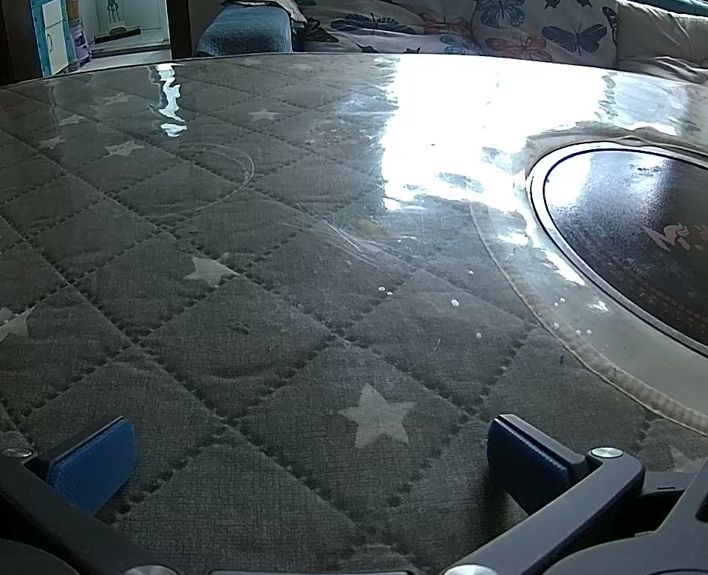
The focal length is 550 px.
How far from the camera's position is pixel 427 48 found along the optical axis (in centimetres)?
161.0

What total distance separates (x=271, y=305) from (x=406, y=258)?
6.8cm

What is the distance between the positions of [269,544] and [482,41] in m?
1.869

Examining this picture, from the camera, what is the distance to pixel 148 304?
8.67 inches

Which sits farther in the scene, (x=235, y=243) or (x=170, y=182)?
(x=170, y=182)

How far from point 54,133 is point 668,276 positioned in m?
0.437

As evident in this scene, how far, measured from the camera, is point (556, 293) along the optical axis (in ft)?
0.778

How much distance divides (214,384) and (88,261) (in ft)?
0.352

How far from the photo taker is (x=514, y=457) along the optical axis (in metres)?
0.130

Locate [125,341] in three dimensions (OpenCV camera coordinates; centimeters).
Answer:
(-8.9, 2.1, 20.2)

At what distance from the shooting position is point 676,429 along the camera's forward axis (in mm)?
176

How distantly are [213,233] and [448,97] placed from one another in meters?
0.267

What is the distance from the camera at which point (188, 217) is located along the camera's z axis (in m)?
0.276

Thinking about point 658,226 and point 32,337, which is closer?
point 32,337

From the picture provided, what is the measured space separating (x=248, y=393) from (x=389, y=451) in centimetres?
5.3

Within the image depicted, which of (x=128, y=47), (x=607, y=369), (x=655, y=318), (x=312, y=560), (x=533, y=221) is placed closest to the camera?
(x=312, y=560)

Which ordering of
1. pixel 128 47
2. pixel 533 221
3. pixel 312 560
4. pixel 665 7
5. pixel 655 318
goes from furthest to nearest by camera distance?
pixel 128 47, pixel 665 7, pixel 533 221, pixel 655 318, pixel 312 560

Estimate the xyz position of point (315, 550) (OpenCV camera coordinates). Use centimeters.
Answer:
(-1.0, 7.3, 14.0)

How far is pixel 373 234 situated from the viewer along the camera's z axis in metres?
0.267

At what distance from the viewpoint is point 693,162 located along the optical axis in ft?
1.238

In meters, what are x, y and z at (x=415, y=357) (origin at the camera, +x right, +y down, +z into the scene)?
(0.023, 0.026, 0.202)

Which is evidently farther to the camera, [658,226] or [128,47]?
[128,47]

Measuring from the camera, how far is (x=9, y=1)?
176.5cm
